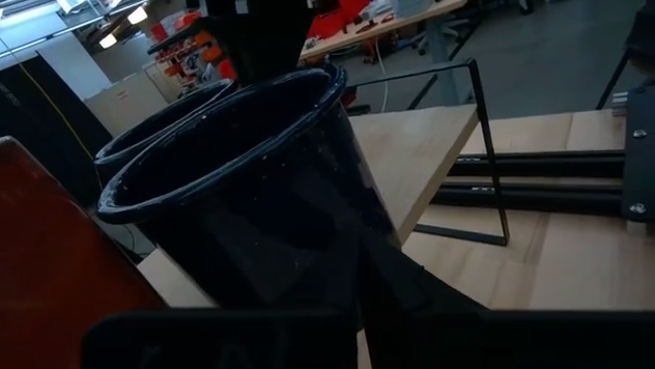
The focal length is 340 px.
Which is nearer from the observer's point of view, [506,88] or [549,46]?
[506,88]

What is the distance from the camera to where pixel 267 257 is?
4.40 inches

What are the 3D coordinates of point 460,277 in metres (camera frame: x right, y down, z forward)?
(0.118, 0.083, 0.296)

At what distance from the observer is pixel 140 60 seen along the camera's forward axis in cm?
357.7

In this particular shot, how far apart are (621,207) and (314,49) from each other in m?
1.872

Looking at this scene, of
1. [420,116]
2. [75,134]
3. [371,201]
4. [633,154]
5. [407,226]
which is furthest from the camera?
[75,134]

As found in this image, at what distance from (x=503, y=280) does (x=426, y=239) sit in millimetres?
87

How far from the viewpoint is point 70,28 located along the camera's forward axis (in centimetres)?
316.2

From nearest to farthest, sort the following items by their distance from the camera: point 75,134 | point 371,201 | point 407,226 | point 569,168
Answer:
point 371,201 → point 407,226 → point 569,168 → point 75,134

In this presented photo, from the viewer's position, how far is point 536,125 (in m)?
0.405

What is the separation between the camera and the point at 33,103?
2.935m

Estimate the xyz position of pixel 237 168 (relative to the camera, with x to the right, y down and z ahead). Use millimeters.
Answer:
(-26, -5, 96)

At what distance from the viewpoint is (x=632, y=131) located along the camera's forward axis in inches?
12.05

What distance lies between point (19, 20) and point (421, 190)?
4.116 m

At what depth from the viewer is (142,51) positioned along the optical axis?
11.726 ft

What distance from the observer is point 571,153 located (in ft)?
1.061

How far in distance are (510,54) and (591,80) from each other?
740 millimetres

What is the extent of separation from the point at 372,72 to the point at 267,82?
319.4 cm

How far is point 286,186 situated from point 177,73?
305.3 centimetres

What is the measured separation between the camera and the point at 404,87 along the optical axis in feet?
8.883

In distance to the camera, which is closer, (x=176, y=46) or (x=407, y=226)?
(x=407, y=226)

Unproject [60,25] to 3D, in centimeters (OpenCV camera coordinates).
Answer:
(-247.5, -147.5, 312.0)

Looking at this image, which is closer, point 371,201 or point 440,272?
point 371,201
